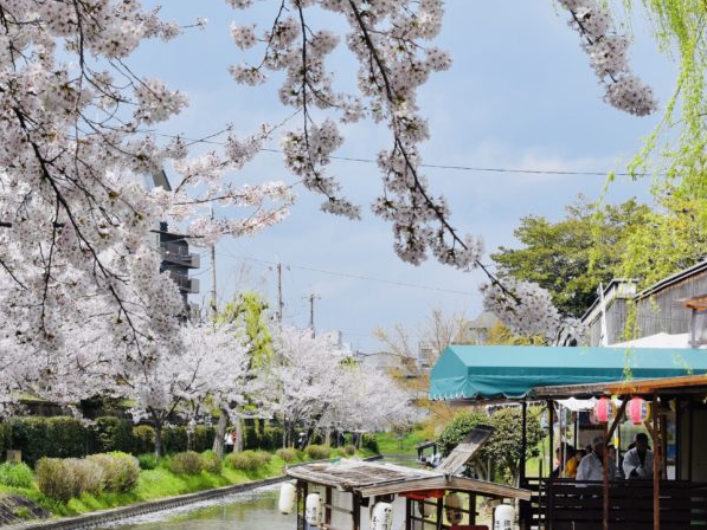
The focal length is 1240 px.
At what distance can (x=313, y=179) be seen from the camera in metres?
6.13

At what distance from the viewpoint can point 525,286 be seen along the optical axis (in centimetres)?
523

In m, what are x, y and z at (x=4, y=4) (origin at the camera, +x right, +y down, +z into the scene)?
(-1.58, -1.18, 5.58)

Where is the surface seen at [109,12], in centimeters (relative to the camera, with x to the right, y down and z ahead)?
(-100, -103, 504)

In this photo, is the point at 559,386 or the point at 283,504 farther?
the point at 283,504

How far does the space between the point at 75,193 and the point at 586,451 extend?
48.5 feet

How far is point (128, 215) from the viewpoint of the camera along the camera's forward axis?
6.39 metres

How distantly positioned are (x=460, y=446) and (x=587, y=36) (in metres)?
13.9

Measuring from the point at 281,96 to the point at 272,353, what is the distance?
55361 mm

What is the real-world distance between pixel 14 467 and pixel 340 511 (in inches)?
583

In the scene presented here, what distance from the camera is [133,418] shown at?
40951mm

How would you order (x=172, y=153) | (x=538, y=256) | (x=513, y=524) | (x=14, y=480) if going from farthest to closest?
1. (x=538, y=256)
2. (x=14, y=480)
3. (x=513, y=524)
4. (x=172, y=153)

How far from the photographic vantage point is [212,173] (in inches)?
496

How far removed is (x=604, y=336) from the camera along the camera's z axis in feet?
111

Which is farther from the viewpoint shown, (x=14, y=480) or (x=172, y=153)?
(x=14, y=480)

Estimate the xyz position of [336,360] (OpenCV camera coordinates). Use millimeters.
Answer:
(-937, 5351, 69746)

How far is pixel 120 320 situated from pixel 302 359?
6078 cm

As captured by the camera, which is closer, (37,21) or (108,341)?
(37,21)

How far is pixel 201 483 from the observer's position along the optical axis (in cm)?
4121

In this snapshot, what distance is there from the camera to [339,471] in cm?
1946

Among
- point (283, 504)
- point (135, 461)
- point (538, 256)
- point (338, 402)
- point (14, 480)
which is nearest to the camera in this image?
point (283, 504)

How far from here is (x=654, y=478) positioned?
630 inches

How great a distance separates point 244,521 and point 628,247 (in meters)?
19.4
